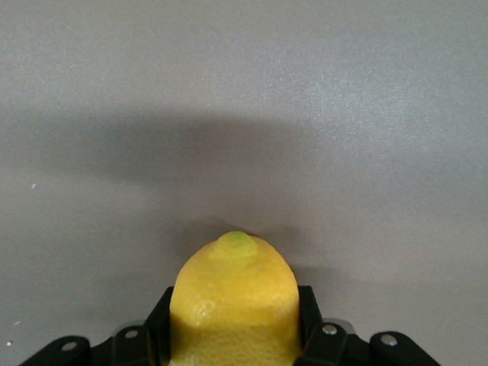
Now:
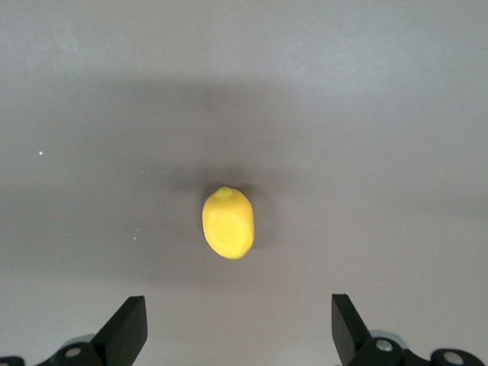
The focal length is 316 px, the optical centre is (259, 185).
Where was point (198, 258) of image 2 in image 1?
out of view
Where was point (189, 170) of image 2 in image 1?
[143, 193]
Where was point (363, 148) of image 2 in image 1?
out of view
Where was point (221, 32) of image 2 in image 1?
out of view
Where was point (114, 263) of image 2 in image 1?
out of view
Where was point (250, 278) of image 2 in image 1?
out of view
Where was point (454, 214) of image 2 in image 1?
out of view
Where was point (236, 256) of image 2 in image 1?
out of view
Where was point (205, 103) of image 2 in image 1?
[192, 26]
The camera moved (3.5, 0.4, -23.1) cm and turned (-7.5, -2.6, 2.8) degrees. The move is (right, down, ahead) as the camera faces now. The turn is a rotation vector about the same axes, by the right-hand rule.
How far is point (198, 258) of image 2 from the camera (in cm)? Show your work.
In image 1: out of view, so can't triangulate
Depth by eye: about 43.8 cm
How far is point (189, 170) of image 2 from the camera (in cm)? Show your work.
In image 1: (143, 193)
Lens distortion: small
Corrected for the turn = (143, 193) rotated by (7.5, 2.6, -2.8) degrees = (158, 157)
Shift in x = 158 - 189 = -31 px
Pixels from centre = 158 - 259 = -101 px
Depth = (focal length * move right - pixels from centre * move ahead) / shift = (316 * 3.5 - (-101) * (-23.1)) / (-31) = (1106 - 2333.1) / (-31) = -1227.1 / (-31) = 39.6 cm
